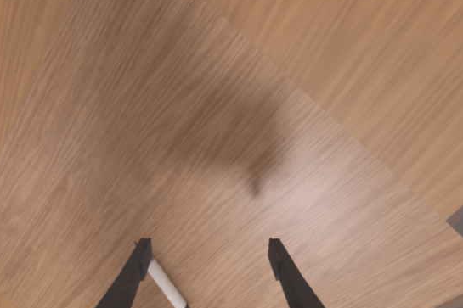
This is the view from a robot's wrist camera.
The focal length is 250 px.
Prompt: Would the gripper still be short of the marker located at (168, 288) after advancing 82 millimeters in the direction it points? Write 1 for yes and 0 for no.
Response: 0

Prompt: How far away along the pointing direction is the point at (194, 41) from the gripper fingertips? (in mm) No need to be exact.
Response: About 51 millimeters

Prompt: If the end effector should aim straight at the marker located at (168, 288), what in-plane move is needed? (in mm) No need to be exact.
Response: Left by 40 millimeters, down by 84 millimeters

Prompt: my fingertips and the point at (401, 284): how far apart? (in mm) No need to be exact.
Response: About 176 millimeters

Prompt: Is the gap between the fingertips and the point at (52, 2) smaller than 430 millimeters? Write 1 for yes and 0 for no.
Response: 1

Prompt: What left/right and up/down correction puts the point at (194, 41) dead ahead of the jaws? (in mm) No need to be exact.
Response: Left by 11 millimeters, up by 135 millimeters

